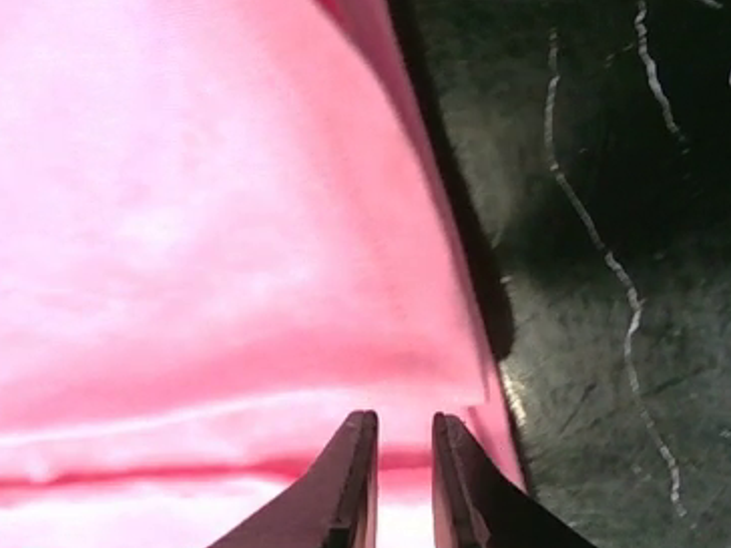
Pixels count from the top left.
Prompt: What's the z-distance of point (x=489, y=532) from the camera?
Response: Roughly 86 millimetres from the viewpoint.

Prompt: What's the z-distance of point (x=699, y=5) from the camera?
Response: Roughly 140 millimetres from the viewpoint.

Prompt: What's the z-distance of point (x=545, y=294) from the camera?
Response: Roughly 171 millimetres from the viewpoint.

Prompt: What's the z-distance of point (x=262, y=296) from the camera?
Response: Roughly 194 millimetres from the viewpoint.

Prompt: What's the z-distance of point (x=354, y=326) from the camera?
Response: Roughly 186 millimetres from the viewpoint.

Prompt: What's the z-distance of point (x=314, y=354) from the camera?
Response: Roughly 194 millimetres from the viewpoint.

